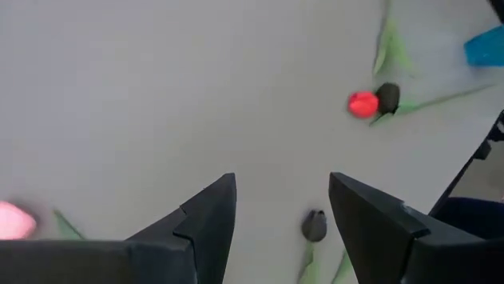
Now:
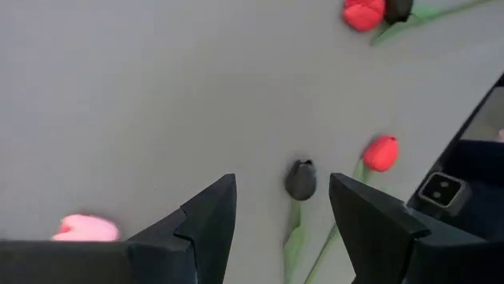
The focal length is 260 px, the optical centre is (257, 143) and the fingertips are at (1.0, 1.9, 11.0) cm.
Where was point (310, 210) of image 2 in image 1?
[321, 250]
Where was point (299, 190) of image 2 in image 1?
[313, 234]
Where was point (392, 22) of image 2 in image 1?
[384, 112]
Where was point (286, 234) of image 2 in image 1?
[301, 269]
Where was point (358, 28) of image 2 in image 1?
[359, 116]
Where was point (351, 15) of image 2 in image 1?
[354, 107]
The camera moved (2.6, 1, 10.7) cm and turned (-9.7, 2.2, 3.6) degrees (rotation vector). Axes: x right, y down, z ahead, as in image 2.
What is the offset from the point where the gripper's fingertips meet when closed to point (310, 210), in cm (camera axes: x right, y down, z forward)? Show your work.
Same point in image 1: (321, 250)
Lens distortion: small, but the parallax is too slight for a reliable depth
Depth by eye ≈ 32.2 cm
Right of the camera = (x − centre x) × depth ÷ focal length = (310 − 257) × 32.2 ÷ 260 = 6.6 cm
Down from the camera = (y − centre y) × depth ÷ focal length = (210 − 143) × 32.2 ÷ 260 = 8.3 cm
From the fingertips = (right, down, depth) − fingertips = (6.6, 8.3, 32.2) − (1.0, 1.9, 11.0) = (5.6, 6.4, 21.2) cm
Between the fingers? no
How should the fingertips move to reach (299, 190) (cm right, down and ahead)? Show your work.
Same point in image 1: (313, 234)
Lens distortion: small
With the camera's turn undone = (313, 234) rotated by (9.7, -2.2, -3.6) degrees = (304, 183)
Shift in y = 183 − 190 = -7 px, too small to triangulate
Depth by eye ≈ 27.7 cm
Right of the camera = (x − centre x) × depth ÷ focal length = (299 − 257) × 27.7 ÷ 260 = 4.5 cm
Down from the camera = (y − centre y) × depth ÷ focal length = (190 − 143) × 27.7 ÷ 260 = 5.0 cm
From the fingertips = (right, down, depth) − fingertips = (4.5, 5.0, 27.7) − (1.0, 1.9, 11.0) = (3.5, 3.1, 16.7) cm
Between the fingers? no
